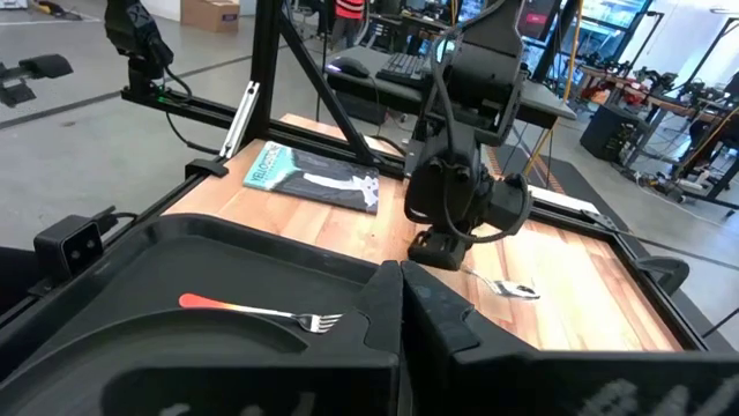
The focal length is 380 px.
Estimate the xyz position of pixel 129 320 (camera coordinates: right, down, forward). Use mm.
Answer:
(-202, 94, 319)

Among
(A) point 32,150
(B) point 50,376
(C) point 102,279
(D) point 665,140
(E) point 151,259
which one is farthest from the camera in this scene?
(D) point 665,140

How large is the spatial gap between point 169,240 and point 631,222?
140.99 inches

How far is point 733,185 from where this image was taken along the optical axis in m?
3.985

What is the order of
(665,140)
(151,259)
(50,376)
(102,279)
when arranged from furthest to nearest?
(665,140)
(151,259)
(102,279)
(50,376)

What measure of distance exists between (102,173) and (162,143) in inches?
18.37

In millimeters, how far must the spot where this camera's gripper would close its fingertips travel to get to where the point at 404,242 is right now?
456

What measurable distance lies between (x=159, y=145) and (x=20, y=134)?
67.1cm

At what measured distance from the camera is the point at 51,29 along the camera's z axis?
11.835 ft

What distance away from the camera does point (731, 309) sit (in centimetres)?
230.4

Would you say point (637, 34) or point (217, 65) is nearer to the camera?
point (217, 65)

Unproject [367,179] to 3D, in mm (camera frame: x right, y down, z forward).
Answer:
(4, -57, 687)

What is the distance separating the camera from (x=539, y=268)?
1.941ft

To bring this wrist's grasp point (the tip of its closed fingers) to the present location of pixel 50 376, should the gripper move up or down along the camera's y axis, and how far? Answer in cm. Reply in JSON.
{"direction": "down", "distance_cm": 10.4}

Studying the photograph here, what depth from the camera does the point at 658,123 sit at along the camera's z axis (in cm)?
408.8

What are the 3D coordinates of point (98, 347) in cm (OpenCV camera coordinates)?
(-21.5, 11.0, 30.0)

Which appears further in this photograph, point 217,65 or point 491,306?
point 217,65

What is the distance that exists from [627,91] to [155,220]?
5.322 meters

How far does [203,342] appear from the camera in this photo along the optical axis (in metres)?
0.333

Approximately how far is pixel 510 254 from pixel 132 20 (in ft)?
2.524

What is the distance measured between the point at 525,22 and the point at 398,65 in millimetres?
406

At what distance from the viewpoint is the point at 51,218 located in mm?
1566

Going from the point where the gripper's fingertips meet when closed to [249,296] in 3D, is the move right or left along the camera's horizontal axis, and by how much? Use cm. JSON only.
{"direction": "left", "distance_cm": 13.4}

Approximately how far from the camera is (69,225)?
1.153ft

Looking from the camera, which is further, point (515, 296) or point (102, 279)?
point (515, 296)

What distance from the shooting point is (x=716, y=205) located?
13.207ft

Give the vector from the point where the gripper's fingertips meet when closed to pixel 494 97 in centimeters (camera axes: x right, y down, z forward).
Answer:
(10.9, -12.4, 23.7)
